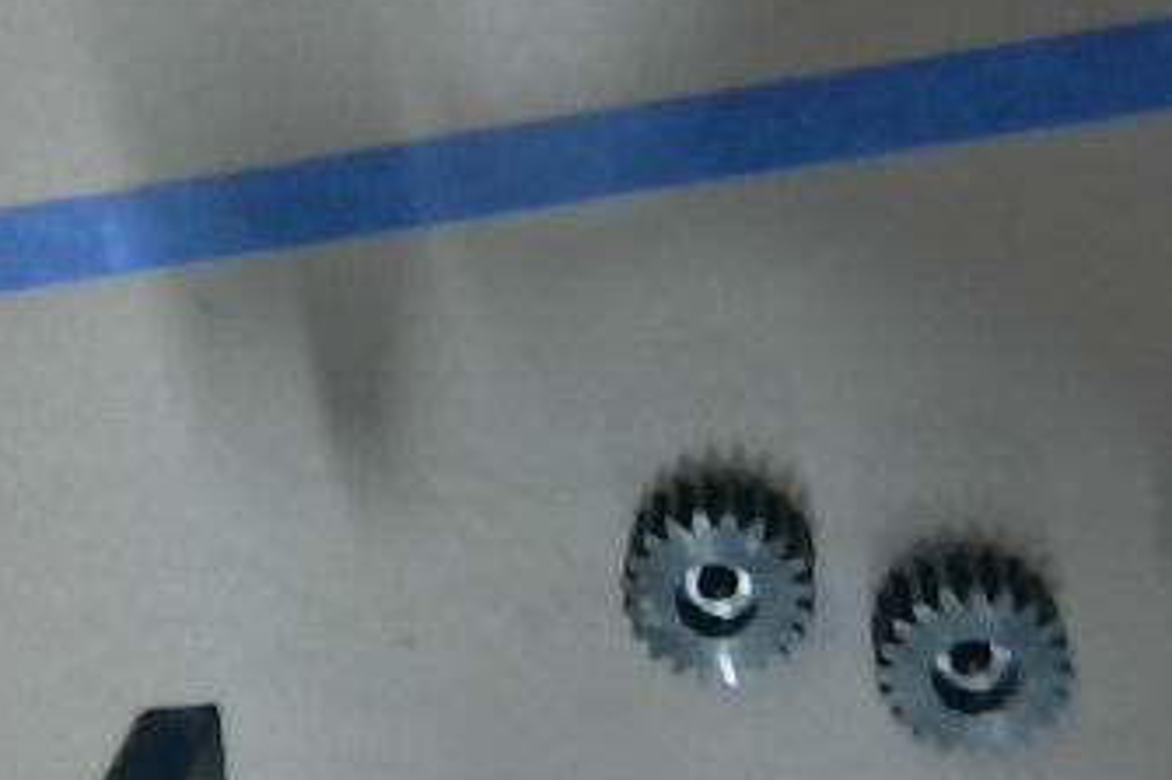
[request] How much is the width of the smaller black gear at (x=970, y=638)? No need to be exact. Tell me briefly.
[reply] Somewhere near 23 mm.
